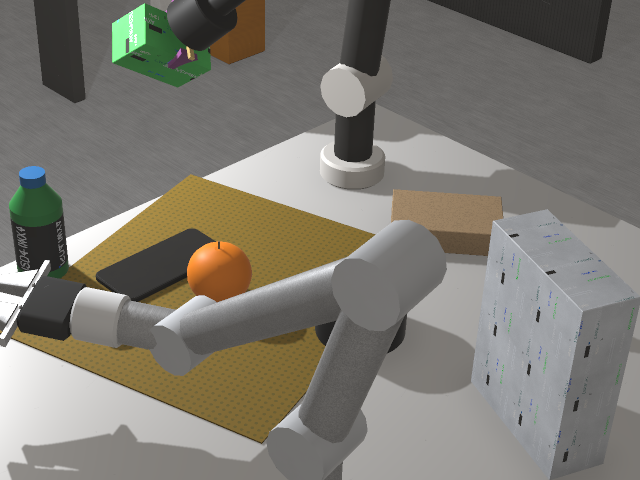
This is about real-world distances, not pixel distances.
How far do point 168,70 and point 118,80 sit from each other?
163.7 cm

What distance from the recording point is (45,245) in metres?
1.395

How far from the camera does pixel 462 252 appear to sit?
59.18 inches

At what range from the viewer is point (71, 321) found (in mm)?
1192

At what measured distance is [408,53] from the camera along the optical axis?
3554mm

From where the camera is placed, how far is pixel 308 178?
5.427 ft

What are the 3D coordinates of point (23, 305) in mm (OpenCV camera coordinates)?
(-305, 67, 1208)

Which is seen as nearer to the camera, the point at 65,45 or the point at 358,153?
the point at 358,153

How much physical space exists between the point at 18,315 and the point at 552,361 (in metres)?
0.536

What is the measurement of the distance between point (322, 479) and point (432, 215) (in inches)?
24.33

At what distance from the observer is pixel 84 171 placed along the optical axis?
2.913 metres

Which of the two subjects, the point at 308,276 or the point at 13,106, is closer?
the point at 308,276

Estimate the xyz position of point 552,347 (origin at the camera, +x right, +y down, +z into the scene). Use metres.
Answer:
(0.222, 0.103, 1.122)

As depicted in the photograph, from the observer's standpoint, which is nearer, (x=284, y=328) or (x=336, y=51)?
(x=284, y=328)

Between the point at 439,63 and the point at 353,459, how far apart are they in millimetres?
2448

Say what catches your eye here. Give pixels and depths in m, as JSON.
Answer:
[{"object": "bottle", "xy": [38, 224], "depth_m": 1.377}, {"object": "box", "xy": [451, 218], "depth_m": 1.513}]

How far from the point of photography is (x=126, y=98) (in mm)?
3247

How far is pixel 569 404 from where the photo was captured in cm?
112.5
